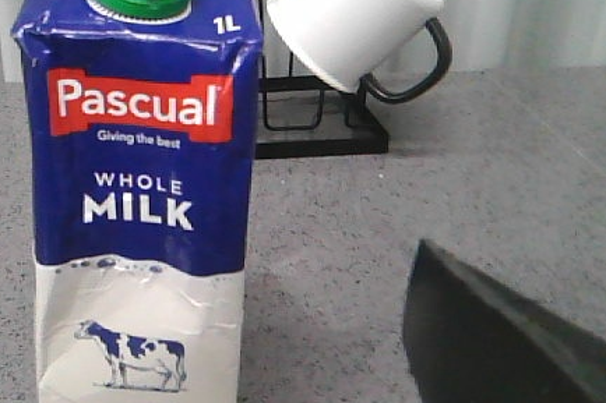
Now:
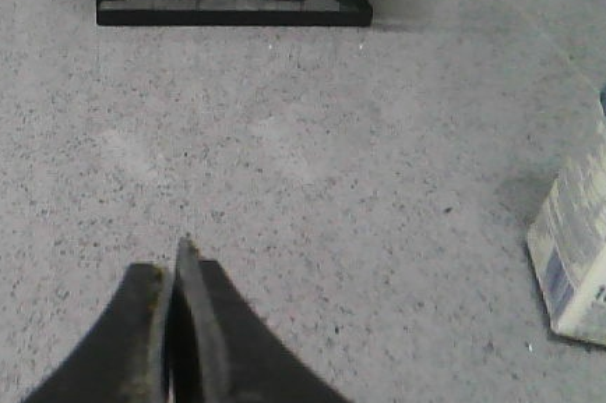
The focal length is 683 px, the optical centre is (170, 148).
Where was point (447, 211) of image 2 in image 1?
hidden
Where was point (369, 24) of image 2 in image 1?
[386, 150]
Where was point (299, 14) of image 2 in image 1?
[310, 144]
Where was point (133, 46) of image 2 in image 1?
hidden
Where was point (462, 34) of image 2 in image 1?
[489, 155]
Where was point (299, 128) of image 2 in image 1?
[323, 278]
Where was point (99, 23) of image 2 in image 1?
hidden
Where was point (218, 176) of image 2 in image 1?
hidden
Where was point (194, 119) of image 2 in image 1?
hidden
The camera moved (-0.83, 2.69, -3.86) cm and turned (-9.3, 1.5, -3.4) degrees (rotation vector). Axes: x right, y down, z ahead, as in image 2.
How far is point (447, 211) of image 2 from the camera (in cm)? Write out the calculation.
In image 1: hidden, so can't triangulate
Estimated depth ≈ 38.6 cm
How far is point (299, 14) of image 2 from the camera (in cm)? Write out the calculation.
In image 1: (310, 144)
Lens distortion: small
With the camera's turn undone = (310, 144) rotated by (9.3, -1.5, 3.4) degrees = (296, 40)
Disparity in y = 40 − 14 = 26 px
Pixels from centre = 40 − 148 = -108 px
Depth = (focal length × move down − pixels from centre × move ahead) / disparity = (683 × 2.69 − (-108) × (-3.86)) / 26 = (1837.27 − 416.88) / 26 = 1420.39 / 26 = 54.6 cm
